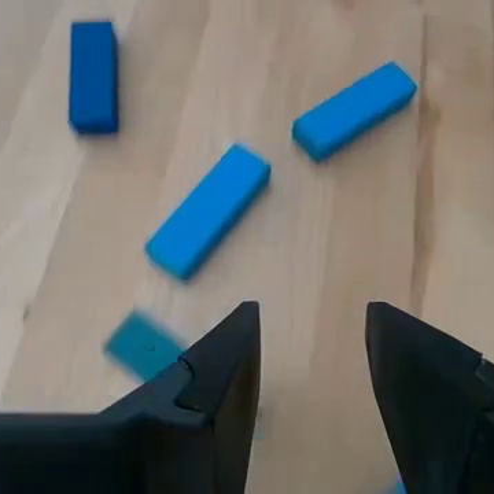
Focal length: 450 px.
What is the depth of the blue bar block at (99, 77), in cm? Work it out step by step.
True size ≈ 2.6 cm
Edge pixels: (70, 77), (117, 77)
Size in the image = 117 − 70 = 47 px
Distance = focal length × true size / size in the image = 450 × 2.6 / 47 = 24.9 cm
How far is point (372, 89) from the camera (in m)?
0.256
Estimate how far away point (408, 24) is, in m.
0.294
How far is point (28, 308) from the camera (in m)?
0.218
